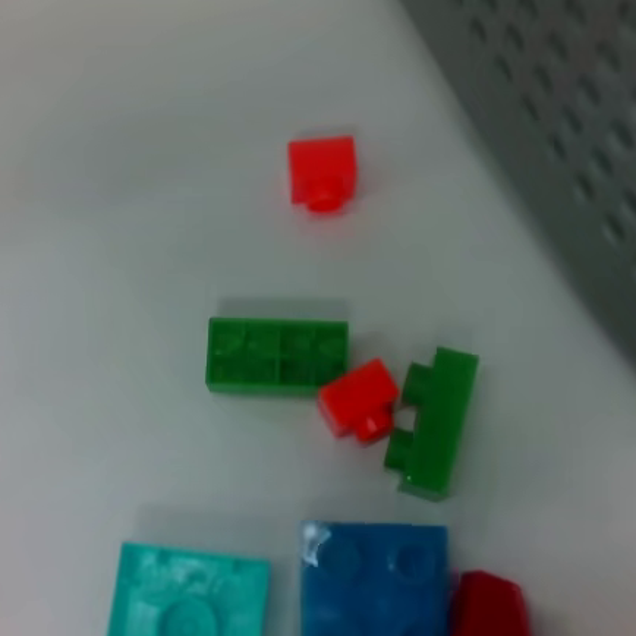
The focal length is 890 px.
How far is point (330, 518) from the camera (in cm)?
19.9
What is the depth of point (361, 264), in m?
0.218
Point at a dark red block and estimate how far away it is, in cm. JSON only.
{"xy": [490, 629], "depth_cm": 18.2}
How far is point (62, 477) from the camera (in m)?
0.203
